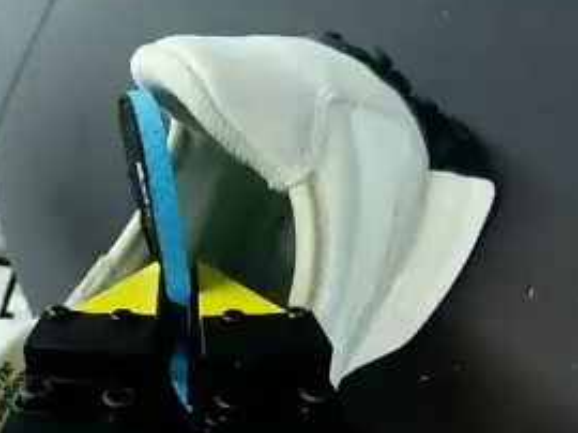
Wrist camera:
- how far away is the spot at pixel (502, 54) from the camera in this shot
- Roughly 16.2 centimetres from the viewpoint.
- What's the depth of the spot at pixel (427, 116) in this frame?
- It's 17.9 centimetres away.
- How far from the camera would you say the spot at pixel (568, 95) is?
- That's 14.6 centimetres.
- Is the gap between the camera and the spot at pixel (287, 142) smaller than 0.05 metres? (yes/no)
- No
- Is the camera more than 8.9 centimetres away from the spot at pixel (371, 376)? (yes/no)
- Yes
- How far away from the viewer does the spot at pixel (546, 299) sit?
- 14.7 centimetres from the camera.
